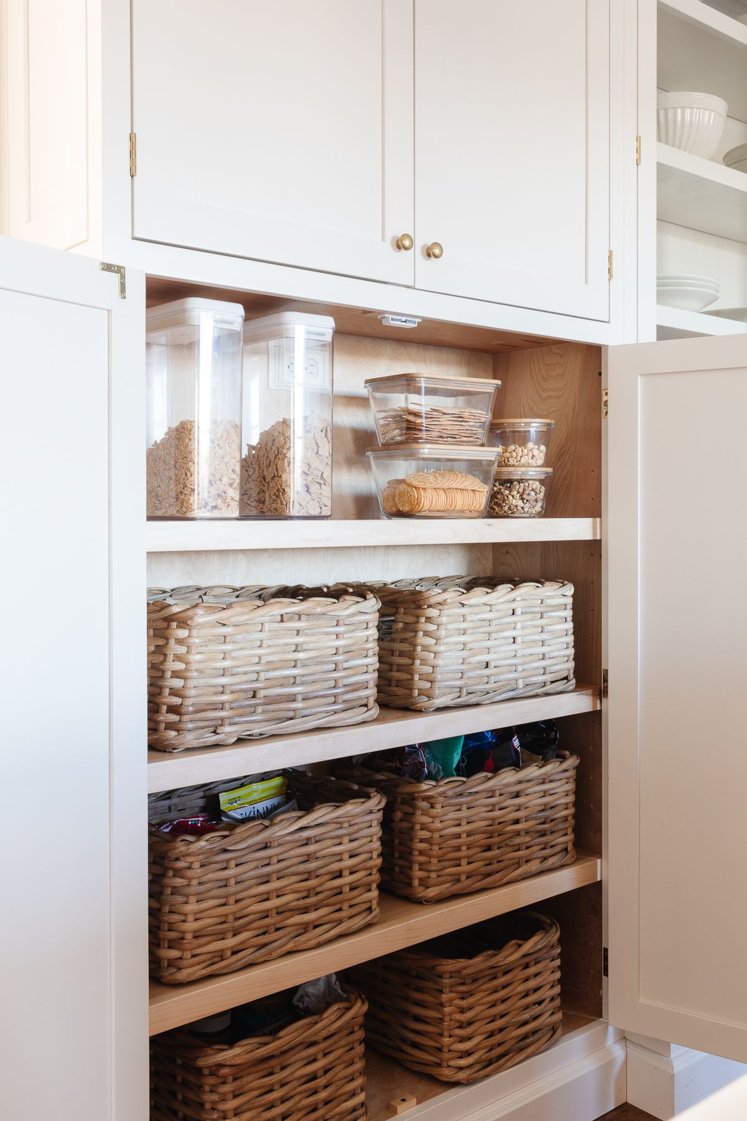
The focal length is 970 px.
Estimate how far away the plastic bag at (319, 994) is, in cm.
161.3
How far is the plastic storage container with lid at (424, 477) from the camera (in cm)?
163.7
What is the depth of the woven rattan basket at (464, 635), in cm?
166.1
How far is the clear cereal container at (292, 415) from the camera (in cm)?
142.2
